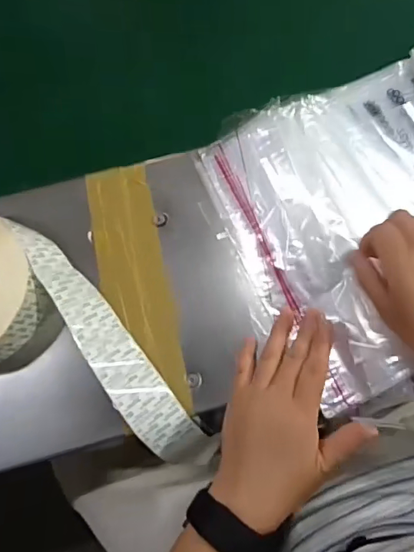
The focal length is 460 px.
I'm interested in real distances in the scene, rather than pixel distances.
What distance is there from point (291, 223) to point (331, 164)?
0.07 metres

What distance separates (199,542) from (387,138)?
361 millimetres

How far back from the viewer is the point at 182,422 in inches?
16.39

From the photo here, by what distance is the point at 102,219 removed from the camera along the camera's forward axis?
0.46 meters

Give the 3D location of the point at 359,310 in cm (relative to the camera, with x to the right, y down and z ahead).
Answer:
(13.5, 2.8, 38.6)

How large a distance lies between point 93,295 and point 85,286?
0.43 inches

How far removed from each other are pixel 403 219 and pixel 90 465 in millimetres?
451

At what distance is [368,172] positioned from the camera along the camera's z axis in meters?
0.41

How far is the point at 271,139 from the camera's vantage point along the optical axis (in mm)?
418

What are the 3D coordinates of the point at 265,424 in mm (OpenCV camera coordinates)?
(47, 106, 351)

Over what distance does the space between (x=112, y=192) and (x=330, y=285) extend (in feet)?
0.75

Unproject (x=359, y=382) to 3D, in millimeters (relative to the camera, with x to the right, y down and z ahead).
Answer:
(131, 87, 380)

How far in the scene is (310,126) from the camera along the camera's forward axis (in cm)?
42.6

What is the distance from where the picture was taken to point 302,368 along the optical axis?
364 millimetres

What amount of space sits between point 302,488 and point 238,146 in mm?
291

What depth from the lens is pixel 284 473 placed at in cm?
33.9

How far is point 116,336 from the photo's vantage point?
1.416ft

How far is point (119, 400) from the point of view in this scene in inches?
16.10
